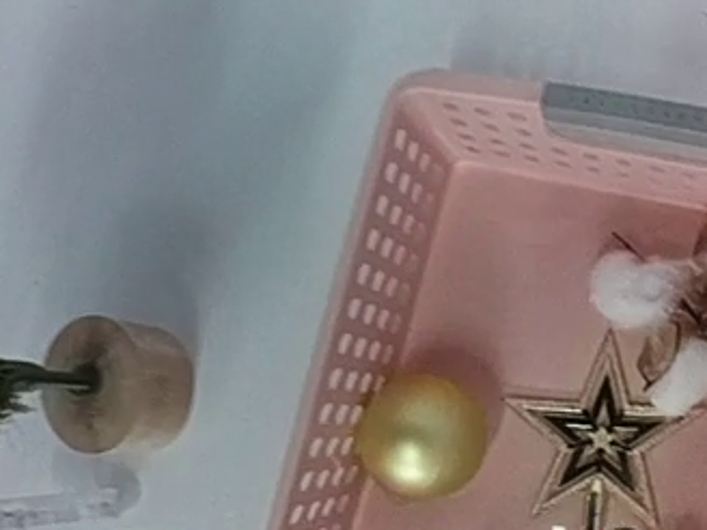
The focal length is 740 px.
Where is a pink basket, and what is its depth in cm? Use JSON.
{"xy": [365, 328], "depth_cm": 31.5}
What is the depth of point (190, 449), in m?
0.386
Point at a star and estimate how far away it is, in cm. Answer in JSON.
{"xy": [595, 440], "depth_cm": 31.6}
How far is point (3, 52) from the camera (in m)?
0.524
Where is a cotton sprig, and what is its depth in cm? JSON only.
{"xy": [688, 317], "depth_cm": 31.0}
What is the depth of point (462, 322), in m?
0.354
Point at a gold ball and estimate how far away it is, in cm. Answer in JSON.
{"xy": [421, 431], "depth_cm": 30.1}
